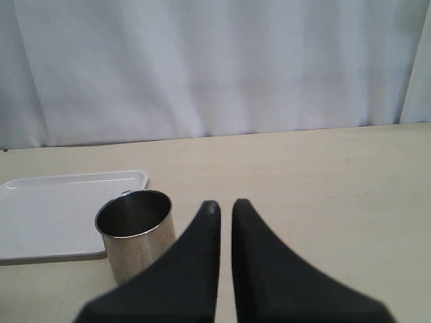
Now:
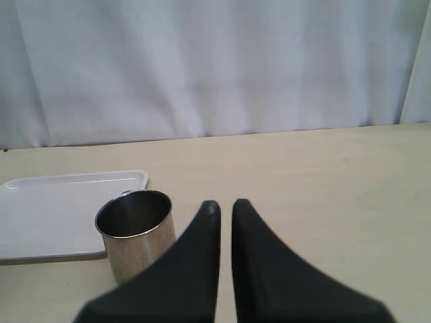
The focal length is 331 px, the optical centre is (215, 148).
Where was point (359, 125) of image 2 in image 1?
[359, 125]
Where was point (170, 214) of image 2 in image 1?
[169, 214]
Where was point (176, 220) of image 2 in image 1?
[176, 220]
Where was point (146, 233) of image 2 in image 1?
[146, 233]
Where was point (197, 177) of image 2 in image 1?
[197, 177]
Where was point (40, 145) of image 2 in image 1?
[40, 145]
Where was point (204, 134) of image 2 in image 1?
[204, 135]
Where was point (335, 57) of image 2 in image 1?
[335, 57]
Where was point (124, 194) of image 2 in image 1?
[124, 194]
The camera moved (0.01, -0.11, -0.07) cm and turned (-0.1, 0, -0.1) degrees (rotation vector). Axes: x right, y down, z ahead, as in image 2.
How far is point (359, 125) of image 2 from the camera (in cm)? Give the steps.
In image 1: (359, 125)
Lens distortion: small
With the camera's turn undone = (359, 125) rotated by (0.1, 0, 0.1) degrees = (359, 125)
Shift in x = 359 - 359 = 0 px, too small to triangulate
Depth ≈ 70.3 cm
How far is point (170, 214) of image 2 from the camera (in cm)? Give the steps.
In image 1: (169, 214)
Lens distortion: small
With the camera's turn undone = (169, 214) rotated by (0.1, 0, 0.1) degrees = (169, 213)
Shift in x = 169 - 170 = -1 px, too small to triangulate
Depth ≈ 36.4 cm
